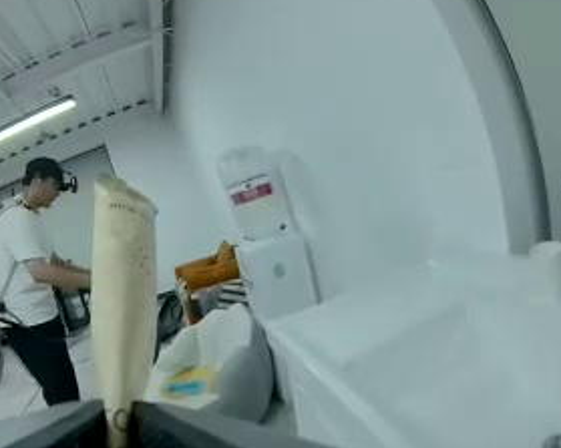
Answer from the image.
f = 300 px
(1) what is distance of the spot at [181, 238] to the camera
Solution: Approximately 4.2 meters
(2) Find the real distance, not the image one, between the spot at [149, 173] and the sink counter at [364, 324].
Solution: Approximately 4.1 meters
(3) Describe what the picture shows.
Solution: A gripper holds up a tall cream-coloured item beside a white counter in a white-walled room, while a person in a cap and white T-shirt stands on the left.
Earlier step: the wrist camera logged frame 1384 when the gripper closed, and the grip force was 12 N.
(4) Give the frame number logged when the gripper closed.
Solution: The frame logged when the gripper closed was 1384.
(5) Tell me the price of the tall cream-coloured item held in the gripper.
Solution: Can't tell from the photo.
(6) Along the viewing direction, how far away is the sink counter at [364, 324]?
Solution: Approximately 0.6 meters
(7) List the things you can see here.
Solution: A tall cream-coloured item in the gripper, a person in a cap, a white sink counter, a white bin-like container, a light-coloured bag, orange material and a ceiling light.
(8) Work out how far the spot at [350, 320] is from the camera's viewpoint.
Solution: Approximately 0.6 meters
